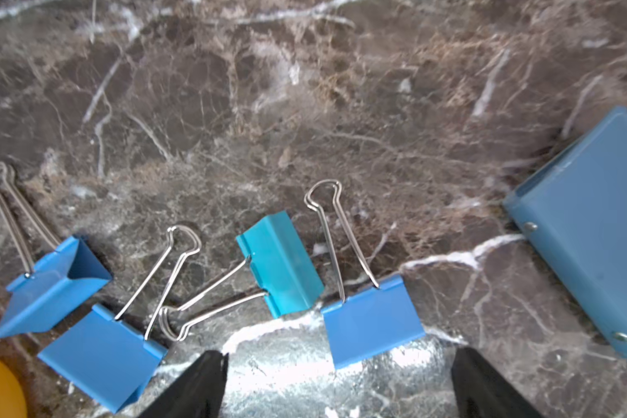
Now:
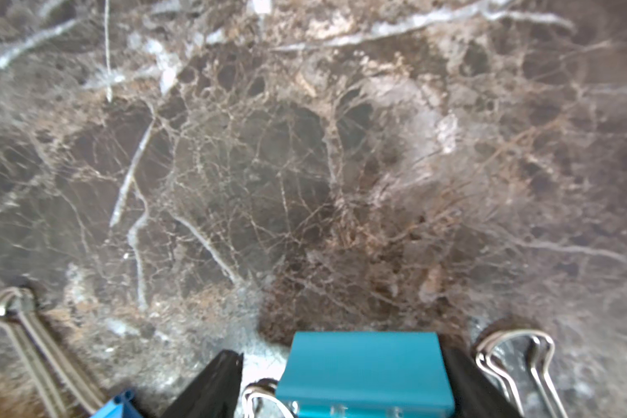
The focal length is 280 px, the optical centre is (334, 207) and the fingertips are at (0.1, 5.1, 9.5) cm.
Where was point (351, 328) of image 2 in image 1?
[239, 185]
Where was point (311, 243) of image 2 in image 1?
[217, 133]
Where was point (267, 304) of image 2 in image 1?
[187, 171]
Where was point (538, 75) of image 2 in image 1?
[338, 47]
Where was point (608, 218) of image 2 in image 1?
[372, 121]
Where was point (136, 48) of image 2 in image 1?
[114, 12]
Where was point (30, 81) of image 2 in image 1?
[34, 25]
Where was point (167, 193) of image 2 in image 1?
[126, 101]
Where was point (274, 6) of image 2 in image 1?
out of view
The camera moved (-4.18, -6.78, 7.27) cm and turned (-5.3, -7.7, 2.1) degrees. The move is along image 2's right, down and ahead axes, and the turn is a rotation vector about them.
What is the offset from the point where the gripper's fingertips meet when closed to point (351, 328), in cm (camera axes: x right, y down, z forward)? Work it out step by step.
In image 1: (239, 185)
Lens distortion: small
Without the rotation = (239, 185) rotated by (5.3, 7.7, -2.1) degrees = (277, 163)
Disparity in y = 163 - 328 = -165 px
Pixels from centre = 163 - 207 = -44 px
Depth = (focal length * move down - pixels from centre * move ahead) / disparity = (280 * (-6.78) - (-44) * 7.27) / (-165) = (-1898.4 - (-319.88)) / (-165) = -1578.52 / (-165) = 9.6 cm
Right of the camera: about 0.6 cm
Down from the camera: about 3.9 cm
Offset = (right, down, depth) - fingertips = (0.6, 3.9, 9.6) - (0.1, 5.1, 9.5) = (0.5, -1.2, 0.1) cm
If I closed now, would that point be between the fingertips? maybe
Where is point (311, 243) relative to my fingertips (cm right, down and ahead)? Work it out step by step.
In image 1: (217, 133)
Lens distortion: small, but non-square pixels can throw off triangulation
Estimated depth: about 10.2 cm
Right of the camera = (x - centre x) * depth / focal length = (311 - 334) * 10.2 / 280 = -0.8 cm
Down from the camera = (y - centre y) * depth / focal length = (243 - 207) * 10.2 / 280 = 1.3 cm
Offset = (right, down, depth) - fingertips = (-0.8, 1.3, 10.2) - (0.1, 5.1, 9.5) = (-0.9, -3.8, 0.7) cm
If I closed now, would that point be between the fingertips? no
